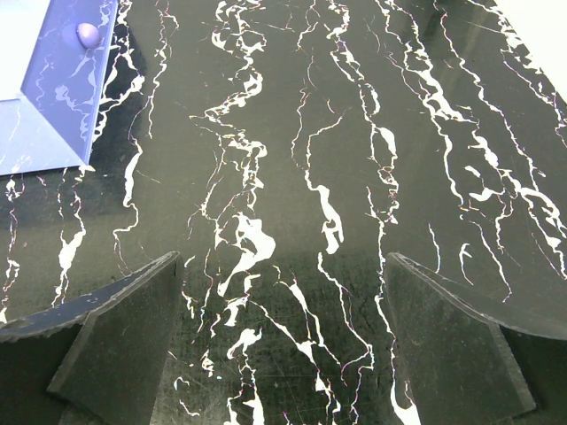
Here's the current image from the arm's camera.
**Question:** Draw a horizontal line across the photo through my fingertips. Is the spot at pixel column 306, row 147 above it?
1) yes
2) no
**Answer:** 1

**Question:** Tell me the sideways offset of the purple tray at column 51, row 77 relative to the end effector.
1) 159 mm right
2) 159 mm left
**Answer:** 2

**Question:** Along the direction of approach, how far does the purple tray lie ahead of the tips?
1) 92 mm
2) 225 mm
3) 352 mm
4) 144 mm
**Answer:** 4

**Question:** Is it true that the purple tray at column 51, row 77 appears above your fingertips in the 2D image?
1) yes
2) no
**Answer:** 1

